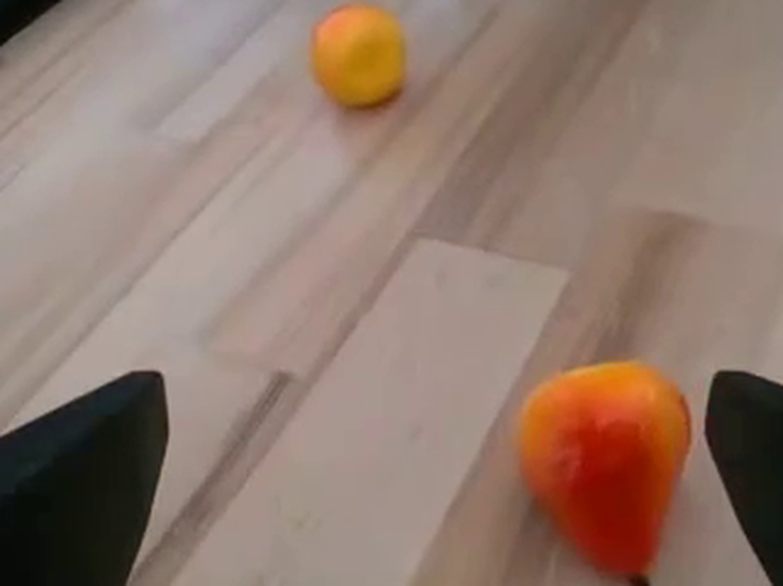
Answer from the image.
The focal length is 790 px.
- For a two-finger grasp, how wide is the small orange fruit near x=357, y=37 in millimetres?
= 28
- what depth is the small orange fruit near x=357, y=37 at
(Unit: millimetres)
= 237
